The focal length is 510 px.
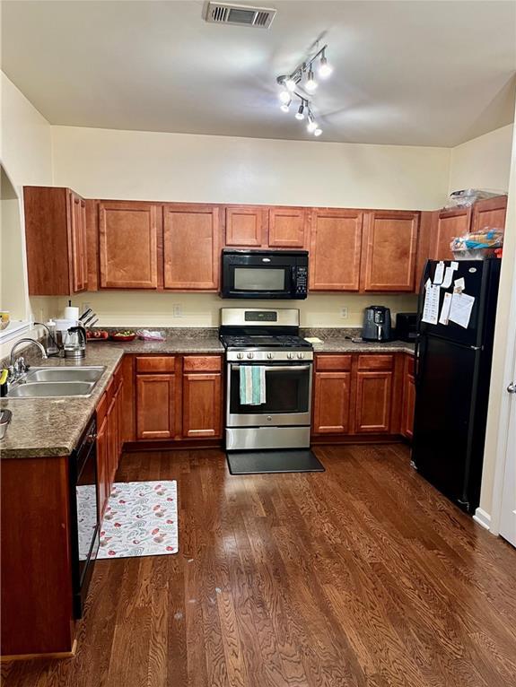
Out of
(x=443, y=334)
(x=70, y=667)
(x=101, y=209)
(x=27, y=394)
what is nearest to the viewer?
(x=70, y=667)

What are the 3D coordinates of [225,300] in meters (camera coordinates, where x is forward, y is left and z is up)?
(4.65, 0.30, 0.39)

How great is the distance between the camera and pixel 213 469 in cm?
388

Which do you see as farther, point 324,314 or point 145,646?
point 324,314

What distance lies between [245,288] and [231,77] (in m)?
1.69

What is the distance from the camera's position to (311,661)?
6.61 feet

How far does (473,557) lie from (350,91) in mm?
2911

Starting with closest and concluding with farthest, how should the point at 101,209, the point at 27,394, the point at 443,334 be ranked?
1. the point at 27,394
2. the point at 443,334
3. the point at 101,209

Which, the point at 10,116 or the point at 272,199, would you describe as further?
the point at 272,199

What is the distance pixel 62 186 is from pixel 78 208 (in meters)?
0.65

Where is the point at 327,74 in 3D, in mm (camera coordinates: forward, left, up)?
(2556, -349, 1358)

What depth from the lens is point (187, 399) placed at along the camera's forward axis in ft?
13.6

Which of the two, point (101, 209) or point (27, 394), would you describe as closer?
point (27, 394)

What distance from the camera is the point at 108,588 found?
2434 millimetres

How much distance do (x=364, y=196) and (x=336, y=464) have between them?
2430mm

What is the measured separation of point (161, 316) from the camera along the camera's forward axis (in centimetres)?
458

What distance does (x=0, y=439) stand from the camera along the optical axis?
195 cm

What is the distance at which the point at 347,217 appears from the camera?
4.41m

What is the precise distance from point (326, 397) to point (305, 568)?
1.87 metres

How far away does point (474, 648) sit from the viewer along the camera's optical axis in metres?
2.10

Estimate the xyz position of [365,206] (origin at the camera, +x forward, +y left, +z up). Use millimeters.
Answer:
(4679, -996, 1266)

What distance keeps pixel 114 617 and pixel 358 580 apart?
3.88 feet

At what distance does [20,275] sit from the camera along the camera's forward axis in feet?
11.0
